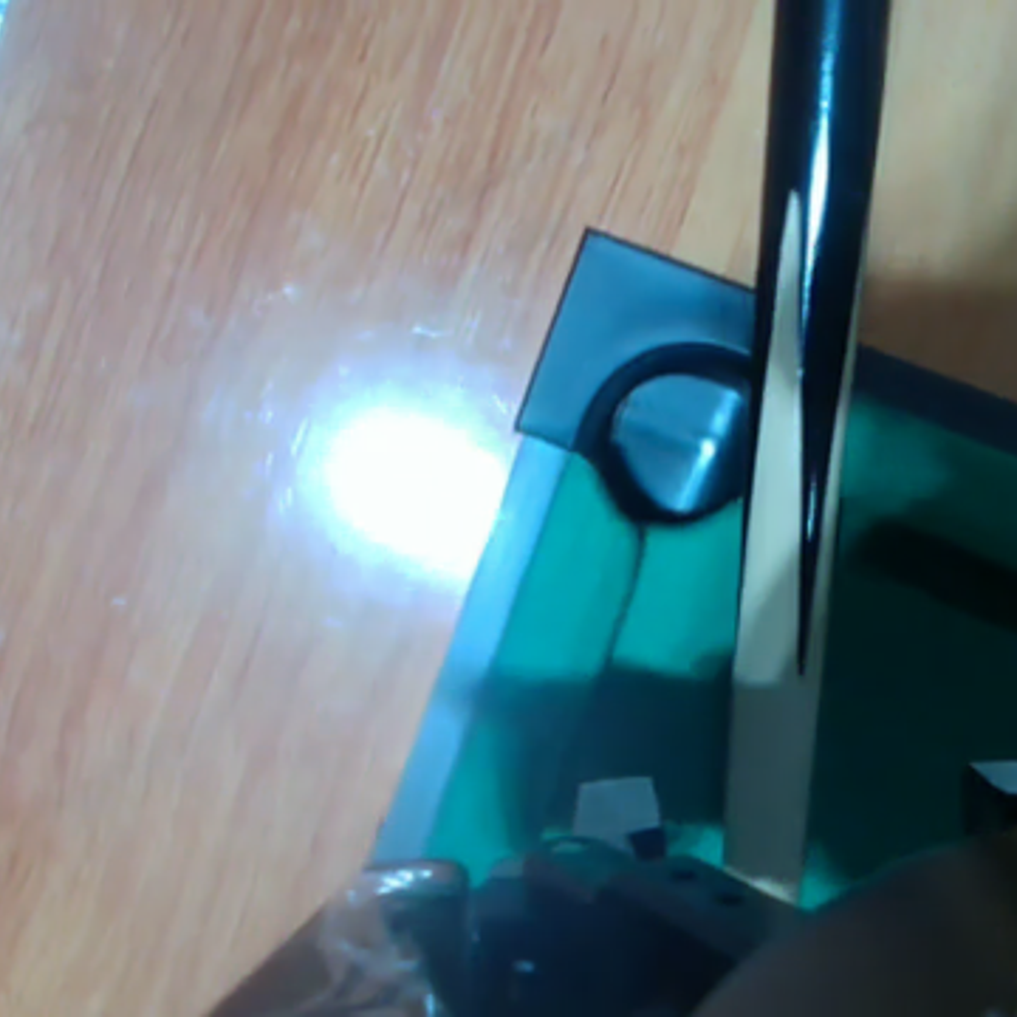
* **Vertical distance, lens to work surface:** 304 mm
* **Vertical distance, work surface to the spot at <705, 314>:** 75 mm
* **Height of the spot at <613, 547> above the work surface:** 69 mm
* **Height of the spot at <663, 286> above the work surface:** 75 mm
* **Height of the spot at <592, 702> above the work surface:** 61 mm
